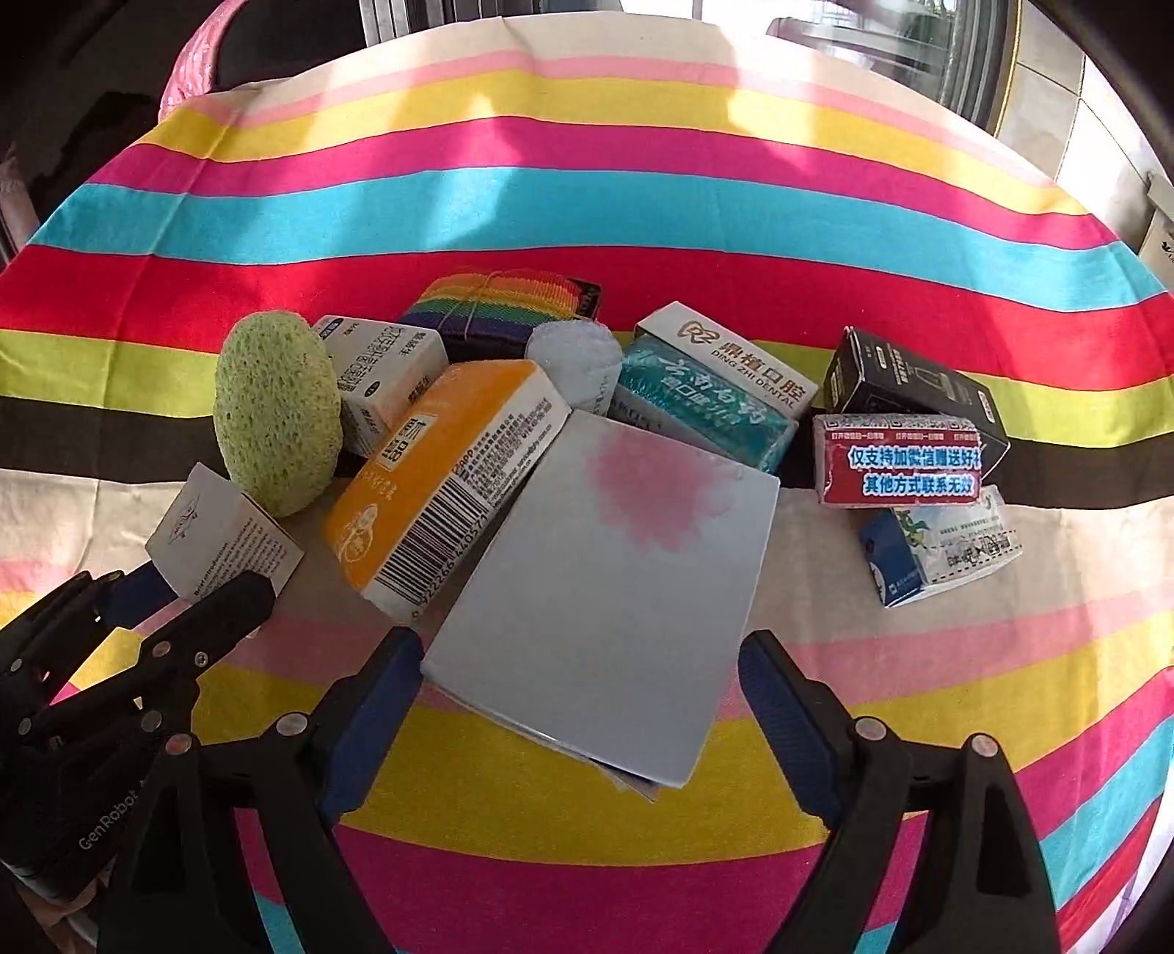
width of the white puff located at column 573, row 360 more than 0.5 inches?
yes
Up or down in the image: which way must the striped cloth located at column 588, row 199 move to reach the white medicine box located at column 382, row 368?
down
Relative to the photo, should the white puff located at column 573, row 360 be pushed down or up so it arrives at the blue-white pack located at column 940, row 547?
down
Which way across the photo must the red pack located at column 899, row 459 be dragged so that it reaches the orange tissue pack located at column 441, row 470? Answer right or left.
left
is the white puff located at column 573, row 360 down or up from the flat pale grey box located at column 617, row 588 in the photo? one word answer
up
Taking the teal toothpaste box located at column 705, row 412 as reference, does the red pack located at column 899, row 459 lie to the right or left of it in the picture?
right
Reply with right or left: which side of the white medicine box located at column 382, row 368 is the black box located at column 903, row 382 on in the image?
right
